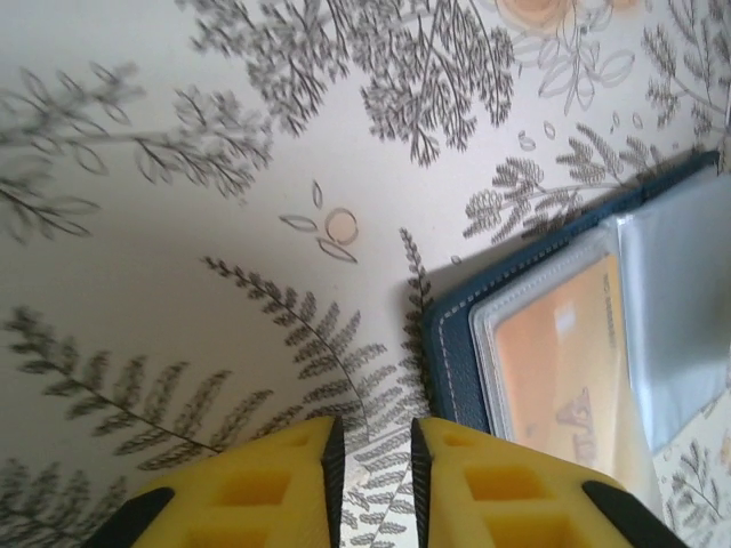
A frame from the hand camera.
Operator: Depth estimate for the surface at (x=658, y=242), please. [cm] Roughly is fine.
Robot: About 16 cm
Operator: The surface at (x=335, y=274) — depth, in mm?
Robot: About 94 mm
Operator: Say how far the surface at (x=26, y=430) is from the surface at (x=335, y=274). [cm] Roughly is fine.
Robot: About 6 cm
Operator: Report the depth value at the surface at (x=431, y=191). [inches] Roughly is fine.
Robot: About 4 in
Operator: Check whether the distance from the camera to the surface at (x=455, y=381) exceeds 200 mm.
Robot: No
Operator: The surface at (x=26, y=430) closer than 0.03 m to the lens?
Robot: No
